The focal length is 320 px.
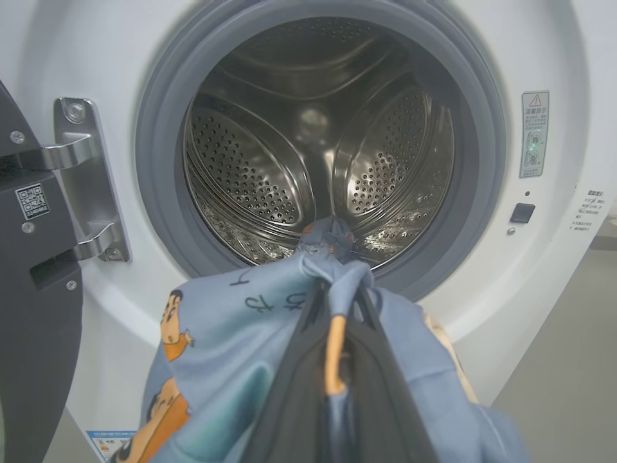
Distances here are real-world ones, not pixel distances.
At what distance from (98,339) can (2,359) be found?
11.9 centimetres

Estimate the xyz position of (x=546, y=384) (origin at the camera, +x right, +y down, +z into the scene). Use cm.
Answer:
(51.3, 33.5, 61.9)

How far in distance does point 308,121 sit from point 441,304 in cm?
36.4

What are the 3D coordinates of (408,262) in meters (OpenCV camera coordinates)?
(0.120, 0.037, 0.369)

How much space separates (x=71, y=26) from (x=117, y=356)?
29.4 centimetres

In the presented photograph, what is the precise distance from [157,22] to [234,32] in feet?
0.157

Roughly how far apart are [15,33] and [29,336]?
0.621ft

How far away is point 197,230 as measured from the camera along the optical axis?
1.022 feet

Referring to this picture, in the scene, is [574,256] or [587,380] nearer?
[574,256]

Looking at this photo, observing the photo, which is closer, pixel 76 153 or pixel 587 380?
pixel 76 153

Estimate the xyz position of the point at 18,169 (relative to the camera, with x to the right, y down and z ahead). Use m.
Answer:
(-0.173, -0.037, 0.200)

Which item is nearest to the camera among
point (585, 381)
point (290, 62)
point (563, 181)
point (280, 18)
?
point (280, 18)

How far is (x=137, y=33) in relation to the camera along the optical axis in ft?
0.675

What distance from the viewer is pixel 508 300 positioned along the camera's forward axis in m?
0.332

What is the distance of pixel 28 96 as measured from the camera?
209 mm

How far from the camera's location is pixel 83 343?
328mm

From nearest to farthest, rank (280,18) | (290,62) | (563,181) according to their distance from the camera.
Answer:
(280,18)
(563,181)
(290,62)

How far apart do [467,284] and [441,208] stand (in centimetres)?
9.2

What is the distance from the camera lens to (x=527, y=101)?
0.774 ft

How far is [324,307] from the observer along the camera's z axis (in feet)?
0.278

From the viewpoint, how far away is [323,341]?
2.82 inches

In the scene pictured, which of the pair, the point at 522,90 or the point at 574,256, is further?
the point at 574,256

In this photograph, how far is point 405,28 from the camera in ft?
0.675
